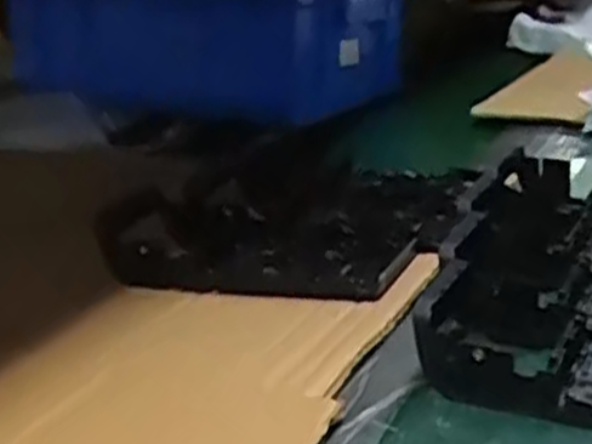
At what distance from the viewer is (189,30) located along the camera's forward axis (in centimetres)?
100.3

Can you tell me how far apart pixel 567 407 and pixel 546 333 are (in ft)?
0.275

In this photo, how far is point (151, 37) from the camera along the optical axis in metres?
1.040

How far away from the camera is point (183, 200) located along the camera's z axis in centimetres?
75.1

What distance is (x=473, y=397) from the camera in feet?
1.660

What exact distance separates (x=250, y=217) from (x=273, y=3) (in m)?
0.283

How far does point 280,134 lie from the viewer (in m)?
0.982

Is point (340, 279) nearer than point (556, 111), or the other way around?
point (340, 279)

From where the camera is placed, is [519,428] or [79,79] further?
[79,79]

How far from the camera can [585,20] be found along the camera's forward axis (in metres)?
1.512

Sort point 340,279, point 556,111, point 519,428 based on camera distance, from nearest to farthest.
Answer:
1. point 519,428
2. point 340,279
3. point 556,111

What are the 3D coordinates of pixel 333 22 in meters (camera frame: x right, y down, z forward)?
(0.038, -0.204, 0.983)

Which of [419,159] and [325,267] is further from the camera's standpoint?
[419,159]

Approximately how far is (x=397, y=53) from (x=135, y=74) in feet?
0.997

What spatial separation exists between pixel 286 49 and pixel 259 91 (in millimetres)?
71

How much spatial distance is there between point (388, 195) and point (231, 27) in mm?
302

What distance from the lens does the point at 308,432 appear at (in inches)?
18.38

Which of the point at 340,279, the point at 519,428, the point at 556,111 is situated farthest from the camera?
the point at 556,111

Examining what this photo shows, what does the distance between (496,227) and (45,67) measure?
614 millimetres

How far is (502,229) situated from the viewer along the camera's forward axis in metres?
0.664

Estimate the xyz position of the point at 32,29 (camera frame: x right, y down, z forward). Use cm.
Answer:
(-29.0, -21.2, 107.4)

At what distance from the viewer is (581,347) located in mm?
525

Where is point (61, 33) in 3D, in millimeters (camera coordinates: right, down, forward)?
(-260, -209, 1081)
